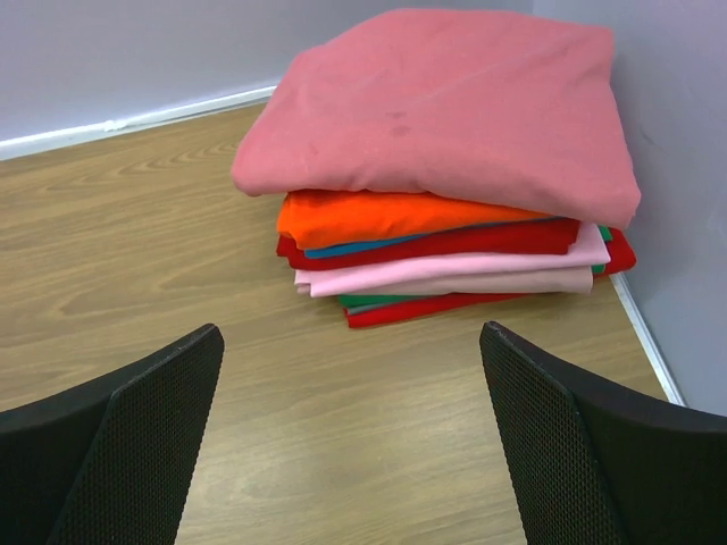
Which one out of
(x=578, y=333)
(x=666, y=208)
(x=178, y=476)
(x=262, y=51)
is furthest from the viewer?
(x=262, y=51)

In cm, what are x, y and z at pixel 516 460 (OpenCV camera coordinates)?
(3.9, 4.9, 11.6)

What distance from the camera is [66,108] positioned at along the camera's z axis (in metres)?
0.56

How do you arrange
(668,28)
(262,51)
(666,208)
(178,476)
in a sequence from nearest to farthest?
(178,476), (668,28), (666,208), (262,51)

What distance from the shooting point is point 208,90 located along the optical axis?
0.57 meters

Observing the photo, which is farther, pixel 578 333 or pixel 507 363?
pixel 578 333

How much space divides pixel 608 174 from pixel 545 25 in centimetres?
16.4

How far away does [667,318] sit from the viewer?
0.39m

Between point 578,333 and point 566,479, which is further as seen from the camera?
point 578,333

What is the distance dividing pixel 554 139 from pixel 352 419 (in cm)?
27.5

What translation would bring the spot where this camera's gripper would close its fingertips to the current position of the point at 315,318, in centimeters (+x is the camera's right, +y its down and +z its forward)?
(-4.4, 2.3, 28.5)

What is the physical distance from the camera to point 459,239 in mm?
342

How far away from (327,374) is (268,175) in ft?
0.62

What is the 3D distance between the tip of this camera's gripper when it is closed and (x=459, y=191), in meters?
0.18

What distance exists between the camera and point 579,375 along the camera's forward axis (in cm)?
9.7

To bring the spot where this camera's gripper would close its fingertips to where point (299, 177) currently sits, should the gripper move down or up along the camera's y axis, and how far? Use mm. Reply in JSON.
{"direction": "up", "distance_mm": 87}

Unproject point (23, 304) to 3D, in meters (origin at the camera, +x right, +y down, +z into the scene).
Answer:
(-0.369, 0.032, 0.473)

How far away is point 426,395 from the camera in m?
0.39

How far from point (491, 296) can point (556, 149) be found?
0.15 metres

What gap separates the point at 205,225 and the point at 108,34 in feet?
0.77

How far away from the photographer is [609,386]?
3.55 inches

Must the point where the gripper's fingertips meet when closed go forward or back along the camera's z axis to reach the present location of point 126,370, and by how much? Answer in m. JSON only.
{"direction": "back", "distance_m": 0.045}

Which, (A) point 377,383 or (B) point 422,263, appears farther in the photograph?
(A) point 377,383

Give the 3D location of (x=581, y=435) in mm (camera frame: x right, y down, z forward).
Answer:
(39, 29, 80)

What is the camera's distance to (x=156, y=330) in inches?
17.51

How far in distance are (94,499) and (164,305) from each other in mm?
408

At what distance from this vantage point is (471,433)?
0.38 metres
